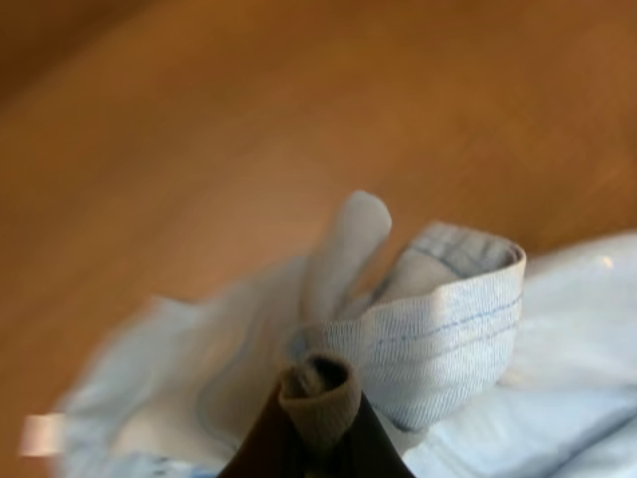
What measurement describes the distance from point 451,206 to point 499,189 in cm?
4.6

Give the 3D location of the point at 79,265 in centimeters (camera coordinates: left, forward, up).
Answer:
(18.4, 33.5, -2.1)

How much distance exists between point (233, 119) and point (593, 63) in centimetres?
33.6

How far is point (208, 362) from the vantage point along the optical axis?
0.324m

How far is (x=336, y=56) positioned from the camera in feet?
1.264

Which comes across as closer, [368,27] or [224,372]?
[224,372]

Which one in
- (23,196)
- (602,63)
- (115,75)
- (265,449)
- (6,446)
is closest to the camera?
(265,449)

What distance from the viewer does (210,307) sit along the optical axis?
33.4 cm

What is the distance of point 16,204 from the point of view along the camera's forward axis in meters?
0.342

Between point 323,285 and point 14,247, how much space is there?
24.1cm

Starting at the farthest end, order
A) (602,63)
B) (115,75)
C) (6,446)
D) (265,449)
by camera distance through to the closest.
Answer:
(602,63) > (115,75) > (6,446) > (265,449)

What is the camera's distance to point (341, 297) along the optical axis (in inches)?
13.40

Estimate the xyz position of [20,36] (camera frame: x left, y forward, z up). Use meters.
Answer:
(0.222, 0.324, 0.151)

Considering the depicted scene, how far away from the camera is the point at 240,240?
1.136 ft

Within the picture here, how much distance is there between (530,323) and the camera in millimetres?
321

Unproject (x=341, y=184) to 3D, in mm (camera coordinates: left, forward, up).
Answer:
(-19, 361, 45)

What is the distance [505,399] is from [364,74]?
29.1 cm

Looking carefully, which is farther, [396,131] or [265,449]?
[396,131]

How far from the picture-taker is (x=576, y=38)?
1.327 feet

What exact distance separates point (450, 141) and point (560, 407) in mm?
229

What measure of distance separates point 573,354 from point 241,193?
0.284m

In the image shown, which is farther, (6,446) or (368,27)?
(368,27)

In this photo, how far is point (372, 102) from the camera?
1.241 ft
